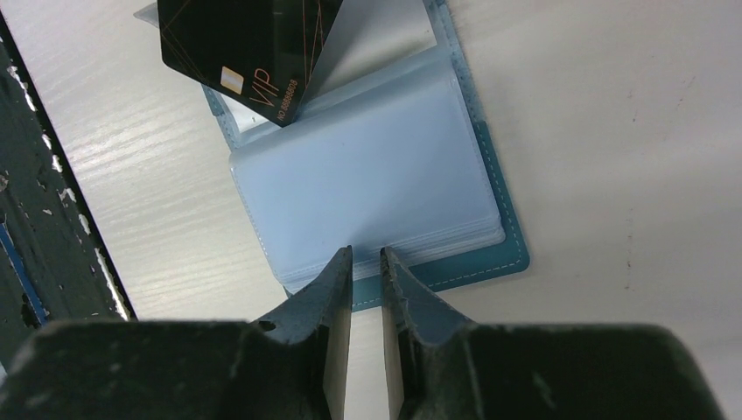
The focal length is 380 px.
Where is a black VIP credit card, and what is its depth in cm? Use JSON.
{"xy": [241, 44], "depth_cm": 13.1}
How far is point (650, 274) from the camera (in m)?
0.14
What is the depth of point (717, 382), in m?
0.14
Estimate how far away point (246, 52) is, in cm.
13.2
